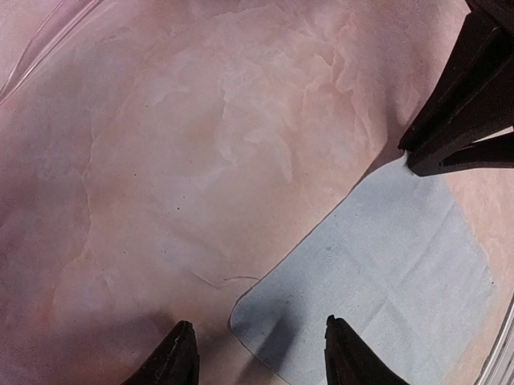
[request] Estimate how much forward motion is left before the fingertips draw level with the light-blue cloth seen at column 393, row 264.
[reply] 1.4 inches
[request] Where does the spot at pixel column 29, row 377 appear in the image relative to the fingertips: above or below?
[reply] below
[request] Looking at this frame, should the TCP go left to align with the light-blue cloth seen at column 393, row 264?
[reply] no
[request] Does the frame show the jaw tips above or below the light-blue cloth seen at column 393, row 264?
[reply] below
